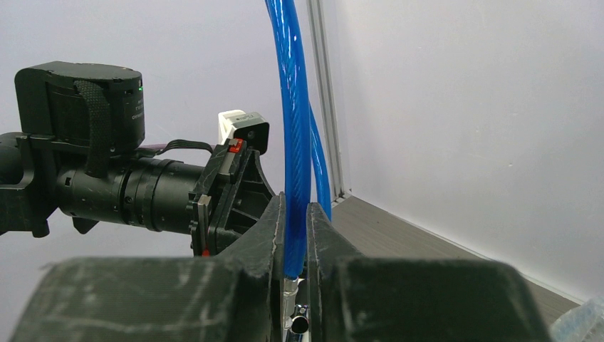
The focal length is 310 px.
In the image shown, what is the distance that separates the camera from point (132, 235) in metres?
0.683

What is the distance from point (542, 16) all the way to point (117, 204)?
61.9cm

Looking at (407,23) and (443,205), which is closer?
(407,23)

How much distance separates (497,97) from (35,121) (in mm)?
655

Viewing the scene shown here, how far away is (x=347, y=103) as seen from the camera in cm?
86.7

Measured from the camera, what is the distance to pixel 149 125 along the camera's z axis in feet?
2.097

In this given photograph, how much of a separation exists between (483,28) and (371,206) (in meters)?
0.546

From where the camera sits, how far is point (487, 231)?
68.3cm

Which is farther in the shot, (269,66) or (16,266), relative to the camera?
(269,66)

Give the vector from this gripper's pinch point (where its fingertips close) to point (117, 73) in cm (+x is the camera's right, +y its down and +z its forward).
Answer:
(-13.3, -8.9, 7.3)

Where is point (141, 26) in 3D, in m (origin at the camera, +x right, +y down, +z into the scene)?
(-0.310, -0.278, 0.582)

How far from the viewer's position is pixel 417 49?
25.36 inches

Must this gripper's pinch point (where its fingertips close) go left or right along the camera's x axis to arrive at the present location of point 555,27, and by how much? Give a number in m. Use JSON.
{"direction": "right", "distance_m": 0.384}

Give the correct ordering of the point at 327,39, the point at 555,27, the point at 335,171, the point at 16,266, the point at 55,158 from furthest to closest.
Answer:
the point at 335,171 > the point at 327,39 > the point at 16,266 > the point at 555,27 > the point at 55,158

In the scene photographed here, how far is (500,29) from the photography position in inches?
20.33

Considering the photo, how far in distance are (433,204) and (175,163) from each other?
68.3 centimetres

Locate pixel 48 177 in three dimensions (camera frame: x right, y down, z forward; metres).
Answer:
(-0.194, 0.004, 0.232)

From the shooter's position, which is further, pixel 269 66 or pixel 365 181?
pixel 365 181

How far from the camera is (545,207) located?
0.570 metres

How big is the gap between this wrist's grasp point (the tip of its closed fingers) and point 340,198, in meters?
0.879

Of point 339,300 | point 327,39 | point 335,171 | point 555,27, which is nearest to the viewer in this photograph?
point 339,300

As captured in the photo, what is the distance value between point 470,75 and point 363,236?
0.458 meters

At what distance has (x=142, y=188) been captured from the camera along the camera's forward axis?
0.235 meters

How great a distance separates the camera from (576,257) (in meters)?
0.563

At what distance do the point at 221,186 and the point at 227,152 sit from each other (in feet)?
0.121

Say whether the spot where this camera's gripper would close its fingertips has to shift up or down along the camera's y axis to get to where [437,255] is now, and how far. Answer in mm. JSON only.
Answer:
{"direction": "down", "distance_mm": 180}

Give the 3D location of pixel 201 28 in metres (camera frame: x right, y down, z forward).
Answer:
(-0.216, -0.304, 0.649)
